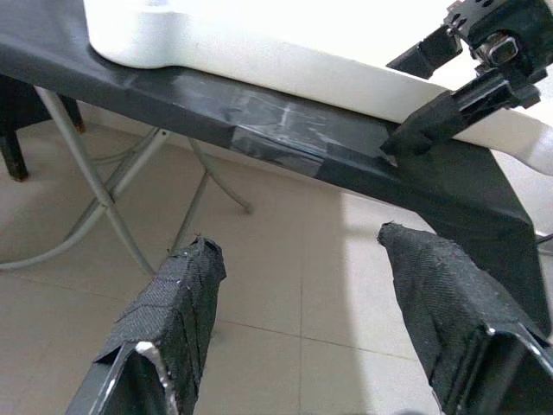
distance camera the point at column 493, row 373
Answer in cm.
~6.1 centimetres
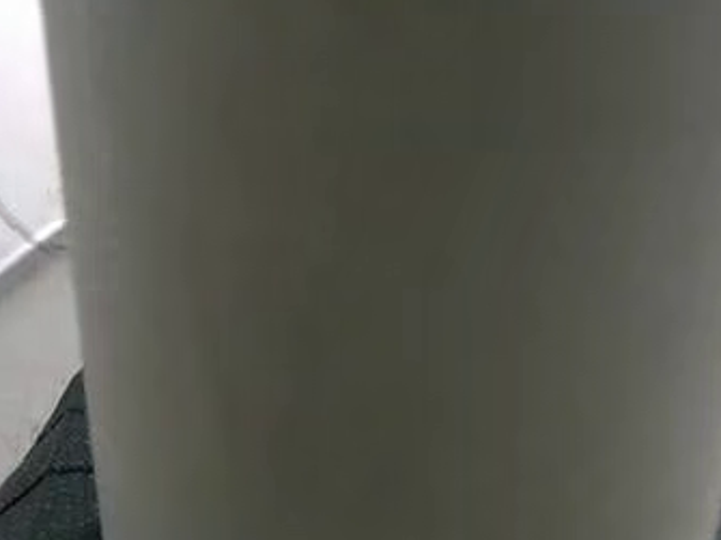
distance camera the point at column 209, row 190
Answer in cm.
~5.4 centimetres
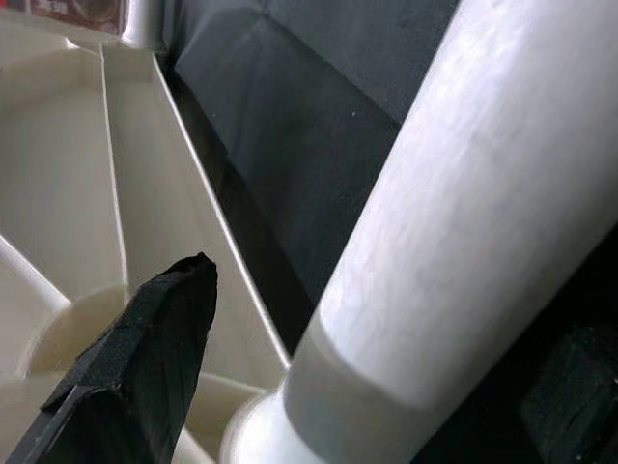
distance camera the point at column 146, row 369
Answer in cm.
~6.5 centimetres
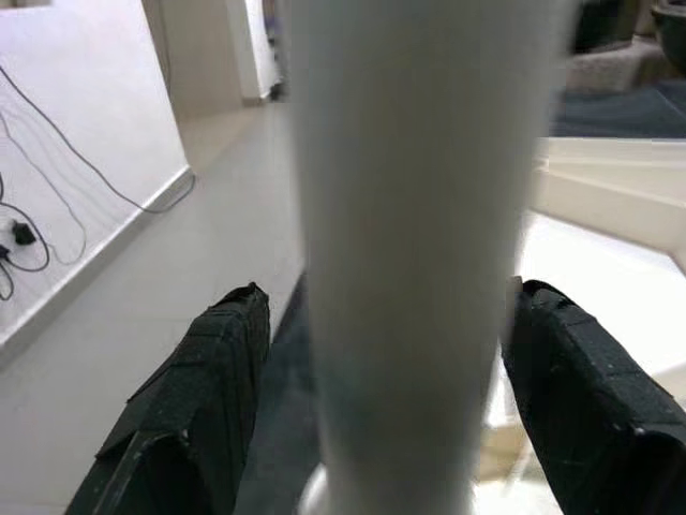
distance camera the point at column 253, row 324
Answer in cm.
~9.3 centimetres
